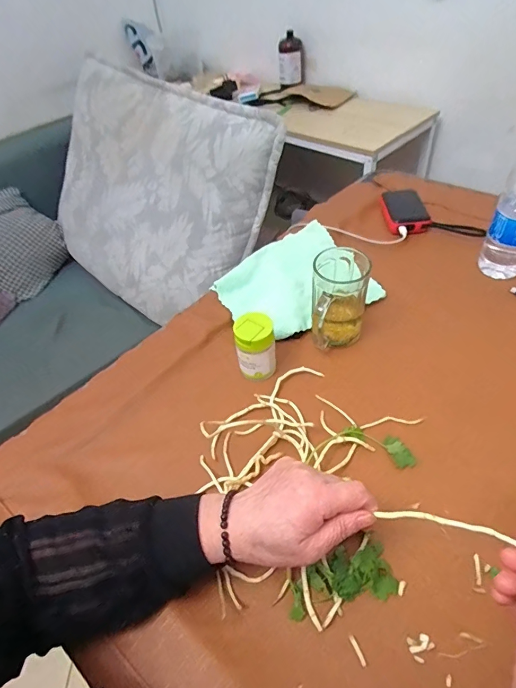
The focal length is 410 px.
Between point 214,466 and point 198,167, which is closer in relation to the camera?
point 214,466

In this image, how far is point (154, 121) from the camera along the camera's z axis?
3.701 feet

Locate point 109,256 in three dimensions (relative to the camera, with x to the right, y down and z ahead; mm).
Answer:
(-457, -269, 1264)

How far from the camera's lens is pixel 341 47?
49.34 inches

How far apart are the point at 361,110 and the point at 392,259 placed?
2.249ft

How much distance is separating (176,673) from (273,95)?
4.539 ft

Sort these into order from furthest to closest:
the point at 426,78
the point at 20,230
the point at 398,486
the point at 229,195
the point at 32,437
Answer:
the point at 20,230 → the point at 426,78 → the point at 229,195 → the point at 32,437 → the point at 398,486

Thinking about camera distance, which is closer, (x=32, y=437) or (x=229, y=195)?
(x=32, y=437)

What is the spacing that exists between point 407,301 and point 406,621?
1.382ft

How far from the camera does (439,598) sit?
1.188 feet

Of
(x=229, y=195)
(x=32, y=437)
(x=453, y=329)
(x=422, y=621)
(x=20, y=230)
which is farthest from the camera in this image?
(x=20, y=230)

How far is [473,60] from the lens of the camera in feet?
3.39

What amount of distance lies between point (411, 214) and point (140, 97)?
2.968 ft

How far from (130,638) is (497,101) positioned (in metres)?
1.28

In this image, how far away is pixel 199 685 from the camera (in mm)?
327

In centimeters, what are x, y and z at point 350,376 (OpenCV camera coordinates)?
(12.3, 4.3, 54.7)

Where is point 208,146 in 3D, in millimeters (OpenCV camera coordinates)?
(-118, -475, 987)

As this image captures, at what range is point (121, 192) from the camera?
4.014 ft

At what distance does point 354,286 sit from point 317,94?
0.97m

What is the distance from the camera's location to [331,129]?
3.575ft

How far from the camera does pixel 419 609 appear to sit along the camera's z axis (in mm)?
357

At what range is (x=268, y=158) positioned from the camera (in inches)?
37.16
